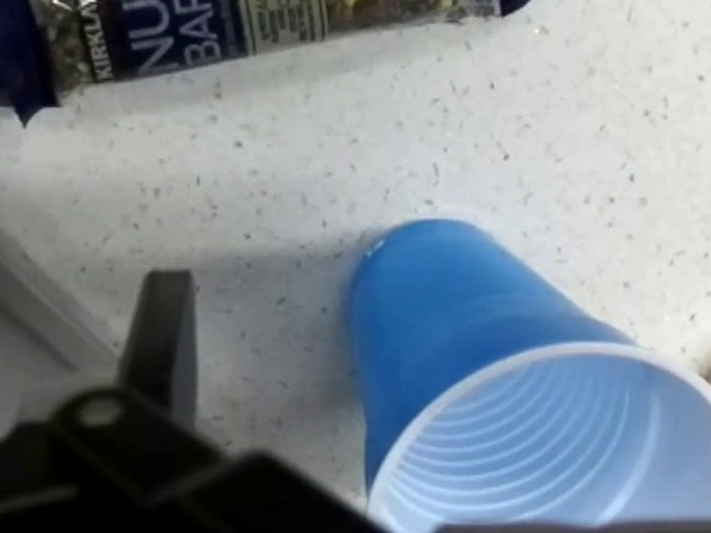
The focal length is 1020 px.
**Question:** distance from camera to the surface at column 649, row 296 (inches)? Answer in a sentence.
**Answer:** The z-distance from the camera to the surface at column 649, row 296 is 14.5in.

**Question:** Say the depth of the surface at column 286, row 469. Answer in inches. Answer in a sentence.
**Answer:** In this image, the depth of the surface at column 286, row 469 is roughly 3.9in.

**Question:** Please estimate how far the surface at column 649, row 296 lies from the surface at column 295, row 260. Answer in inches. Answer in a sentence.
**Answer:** The estimated distance from the surface at column 295, row 260 to the surface at column 649, row 296 is 5.0in.

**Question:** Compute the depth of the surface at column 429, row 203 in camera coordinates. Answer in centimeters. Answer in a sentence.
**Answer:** The distance between the lens and the surface at column 429, row 203 is 33.6cm.

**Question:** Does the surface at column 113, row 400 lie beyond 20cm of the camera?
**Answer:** No.

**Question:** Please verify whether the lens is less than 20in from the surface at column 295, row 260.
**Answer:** Yes.

